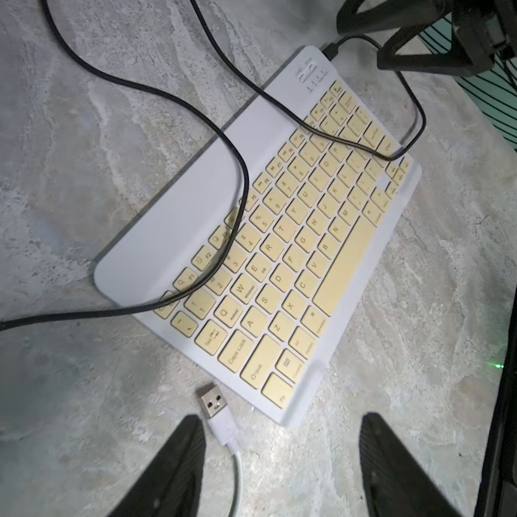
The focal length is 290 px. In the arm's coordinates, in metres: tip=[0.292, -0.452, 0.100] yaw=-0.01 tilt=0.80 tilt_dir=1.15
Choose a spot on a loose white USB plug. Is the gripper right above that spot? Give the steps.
Loose white USB plug: pixel (216, 409)
Where the gripper would land: (225, 389)
Error right in the picture ≈ -0.004 m
Error up in the picture ≈ -0.011 m
Picture right, in the arm's axes = (cos(yaw), sin(yaw)) = (cos(-0.01), sin(-0.01)) = (1.000, -0.010)
Picture up, in the arm's axes = (-sin(yaw), cos(yaw)) = (0.010, 1.000)
Move = error right · picture right + error up · picture up = -0.004 · (1.000, -0.010) + (-0.011) · (0.010, 1.000) = (-0.004, -0.011) m
Target = tip + move = (0.292, -0.452) + (-0.004, -0.011) = (0.288, -0.463) m
Distance to move = √((-0.004)² + (-0.011)²) = 0.012 m
Lined up (within 0.02 m)? 0.012 < 0.02, so yes
